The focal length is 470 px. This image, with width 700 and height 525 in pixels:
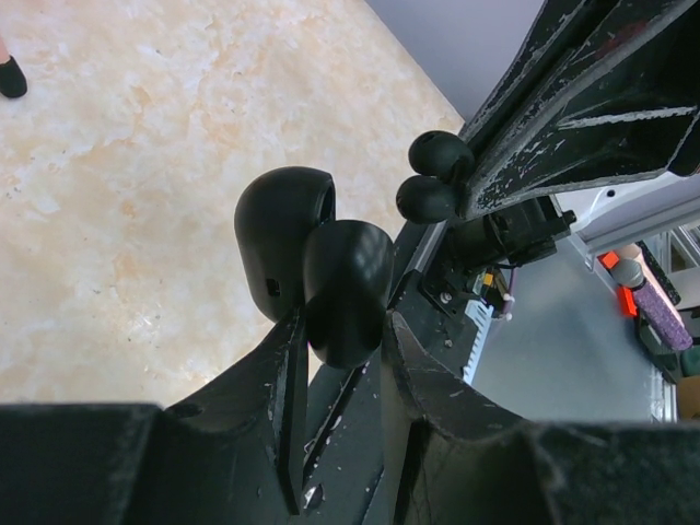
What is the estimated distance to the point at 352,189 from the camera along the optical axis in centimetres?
53.6

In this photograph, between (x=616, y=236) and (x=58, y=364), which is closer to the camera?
(x=58, y=364)

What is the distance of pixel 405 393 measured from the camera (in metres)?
0.088

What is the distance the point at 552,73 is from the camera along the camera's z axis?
13.2 cm

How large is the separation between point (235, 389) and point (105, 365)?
279mm

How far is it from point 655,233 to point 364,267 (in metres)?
0.841

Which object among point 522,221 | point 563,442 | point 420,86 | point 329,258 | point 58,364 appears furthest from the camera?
point 420,86

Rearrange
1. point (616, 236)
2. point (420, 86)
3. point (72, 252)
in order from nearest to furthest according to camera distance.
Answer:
point (72, 252), point (420, 86), point (616, 236)

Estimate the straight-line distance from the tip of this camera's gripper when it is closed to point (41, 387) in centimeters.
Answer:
24.7

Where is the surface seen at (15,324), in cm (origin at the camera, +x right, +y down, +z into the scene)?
(-21.3, 4.0, 29.6)

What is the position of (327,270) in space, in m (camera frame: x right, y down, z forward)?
(-0.005, 0.002, 0.113)

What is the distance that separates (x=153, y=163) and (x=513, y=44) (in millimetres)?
564

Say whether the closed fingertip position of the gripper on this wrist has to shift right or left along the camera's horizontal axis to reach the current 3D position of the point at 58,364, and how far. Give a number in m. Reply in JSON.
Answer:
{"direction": "left", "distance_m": 0.187}

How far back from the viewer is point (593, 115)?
0.140 metres

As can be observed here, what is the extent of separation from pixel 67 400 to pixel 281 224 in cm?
26.3

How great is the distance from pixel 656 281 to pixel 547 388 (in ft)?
1.487

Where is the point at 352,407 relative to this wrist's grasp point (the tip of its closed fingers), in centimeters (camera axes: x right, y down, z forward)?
(0.5, 11.3, 28.2)

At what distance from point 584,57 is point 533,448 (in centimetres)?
12.4

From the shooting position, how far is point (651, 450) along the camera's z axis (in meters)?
0.034

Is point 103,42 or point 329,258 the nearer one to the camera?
point 329,258

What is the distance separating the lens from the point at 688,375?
121.48 inches

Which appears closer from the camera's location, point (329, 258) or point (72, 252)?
point (329, 258)

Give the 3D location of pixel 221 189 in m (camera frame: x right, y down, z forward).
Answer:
(-0.117, -0.066, 0.427)

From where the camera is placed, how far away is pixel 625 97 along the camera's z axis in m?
0.147

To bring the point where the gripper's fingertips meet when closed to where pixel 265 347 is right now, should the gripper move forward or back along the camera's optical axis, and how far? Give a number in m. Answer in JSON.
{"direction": "back", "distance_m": 0.039}

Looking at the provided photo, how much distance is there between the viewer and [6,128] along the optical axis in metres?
0.332

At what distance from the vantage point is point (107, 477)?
0.104 ft
